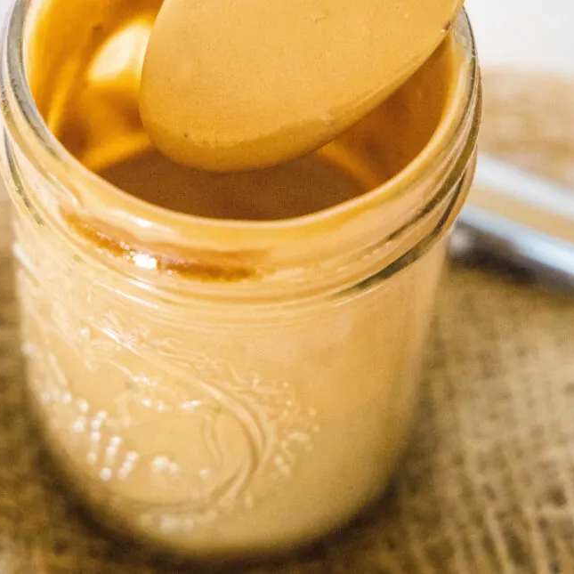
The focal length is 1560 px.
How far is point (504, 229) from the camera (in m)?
0.310
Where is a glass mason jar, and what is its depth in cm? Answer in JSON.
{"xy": [222, 315], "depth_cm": 22.2}
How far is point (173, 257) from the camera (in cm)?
21.7
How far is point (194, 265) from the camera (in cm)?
21.7
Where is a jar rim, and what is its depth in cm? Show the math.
Location: (155, 214)
Edges: (1, 45), (425, 177)
Size in the image = √((425 - 1)² + (177 - 45)²) = 444 px
Physical size ≈ 6.5 cm
Distance from the camera = focal length · physical size / size in the image = 1560 · 6.5 / 444 = 22.8 cm
